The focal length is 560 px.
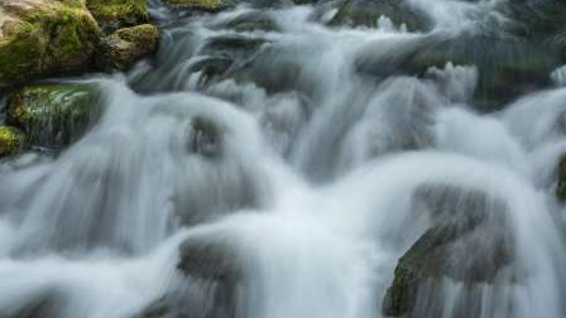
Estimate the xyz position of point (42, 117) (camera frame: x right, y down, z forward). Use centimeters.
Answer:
(-288, -49, 665)

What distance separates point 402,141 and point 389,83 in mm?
1254

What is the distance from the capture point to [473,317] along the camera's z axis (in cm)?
444

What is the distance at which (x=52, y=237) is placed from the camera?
229 inches

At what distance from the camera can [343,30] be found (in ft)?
31.6

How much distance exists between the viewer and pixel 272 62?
327 inches

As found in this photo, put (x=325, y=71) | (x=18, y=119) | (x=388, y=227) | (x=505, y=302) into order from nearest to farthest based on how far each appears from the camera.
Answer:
(x=505, y=302), (x=388, y=227), (x=18, y=119), (x=325, y=71)

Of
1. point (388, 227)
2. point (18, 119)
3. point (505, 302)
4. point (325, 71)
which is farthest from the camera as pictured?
point (325, 71)

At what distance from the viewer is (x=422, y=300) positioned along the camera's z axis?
15.0ft

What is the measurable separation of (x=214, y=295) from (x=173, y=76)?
13.7 feet

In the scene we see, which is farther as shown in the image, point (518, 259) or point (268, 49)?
point (268, 49)

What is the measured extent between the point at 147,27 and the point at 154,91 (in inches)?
49.8

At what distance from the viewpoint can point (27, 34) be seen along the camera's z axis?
268 inches

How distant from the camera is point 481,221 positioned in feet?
16.7

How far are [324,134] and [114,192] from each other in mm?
2636

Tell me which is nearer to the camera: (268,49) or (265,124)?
(265,124)

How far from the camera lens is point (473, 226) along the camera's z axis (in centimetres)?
500

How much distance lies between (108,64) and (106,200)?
259 cm

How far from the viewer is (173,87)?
314 inches

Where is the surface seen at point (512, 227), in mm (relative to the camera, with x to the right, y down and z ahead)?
(2088, 627, 5112)

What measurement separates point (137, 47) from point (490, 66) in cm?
513

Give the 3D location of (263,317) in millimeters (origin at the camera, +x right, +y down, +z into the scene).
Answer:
(-171, 1377, 4862)

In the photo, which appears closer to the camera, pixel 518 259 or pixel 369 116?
pixel 518 259
